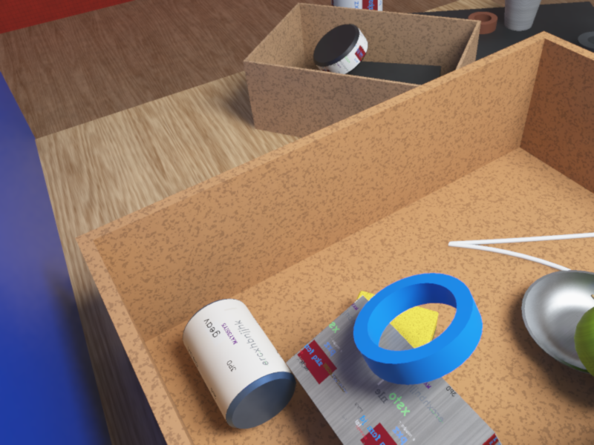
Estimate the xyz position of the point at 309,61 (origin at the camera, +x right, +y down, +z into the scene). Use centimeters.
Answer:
(2.2, -29.1, 101.0)

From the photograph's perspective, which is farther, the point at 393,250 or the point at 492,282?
the point at 393,250

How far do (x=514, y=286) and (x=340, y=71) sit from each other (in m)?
0.425

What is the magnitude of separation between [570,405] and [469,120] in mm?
350

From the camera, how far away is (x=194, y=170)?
0.844 meters

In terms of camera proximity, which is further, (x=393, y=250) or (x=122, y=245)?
(x=393, y=250)

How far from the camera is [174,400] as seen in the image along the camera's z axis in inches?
22.54

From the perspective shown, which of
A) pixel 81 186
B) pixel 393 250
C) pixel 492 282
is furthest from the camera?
pixel 81 186

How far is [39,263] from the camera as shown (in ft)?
1.845

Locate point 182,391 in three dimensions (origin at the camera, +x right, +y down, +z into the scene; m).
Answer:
(-0.118, 0.175, 0.579)

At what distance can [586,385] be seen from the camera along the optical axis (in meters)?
0.543

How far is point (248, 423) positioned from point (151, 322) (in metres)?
0.164

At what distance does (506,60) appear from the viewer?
26.50 inches

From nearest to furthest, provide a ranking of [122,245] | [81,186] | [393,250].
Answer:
[122,245] → [393,250] → [81,186]

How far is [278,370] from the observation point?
511 millimetres

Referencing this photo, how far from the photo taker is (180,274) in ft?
1.949

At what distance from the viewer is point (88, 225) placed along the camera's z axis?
778 millimetres

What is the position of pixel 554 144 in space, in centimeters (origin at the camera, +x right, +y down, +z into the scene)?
(34.3, -10.3, 74.8)

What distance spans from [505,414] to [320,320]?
20.9 cm

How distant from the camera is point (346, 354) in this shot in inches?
19.77

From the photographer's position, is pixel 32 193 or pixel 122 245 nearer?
pixel 122 245

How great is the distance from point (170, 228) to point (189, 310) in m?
0.126

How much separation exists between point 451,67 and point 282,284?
1.582ft
